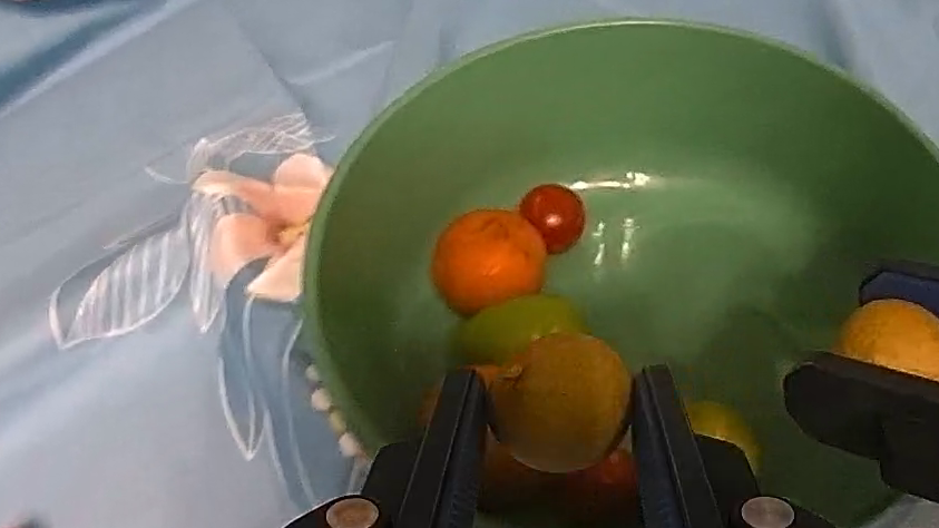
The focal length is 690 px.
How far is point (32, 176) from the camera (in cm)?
31.5
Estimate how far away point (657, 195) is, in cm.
28.8
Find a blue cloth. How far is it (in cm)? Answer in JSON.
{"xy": [75, 232], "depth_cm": 28.1}
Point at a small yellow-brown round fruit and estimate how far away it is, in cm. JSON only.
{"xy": [886, 332], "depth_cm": 11.5}
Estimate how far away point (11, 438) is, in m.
0.207
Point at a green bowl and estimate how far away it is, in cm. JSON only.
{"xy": [743, 182], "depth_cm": 28.3}
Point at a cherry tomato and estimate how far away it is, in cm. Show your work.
Location: (551, 206)
Edge pixels: (536, 187), (577, 241)
Apparent size = √((577 − 536)² + (241 − 187)²) = 68 px
True size ≈ 2.7 cm
Depth = focal length × true size / apparent size = 690 × 2.7 / 68 = 27.4 cm
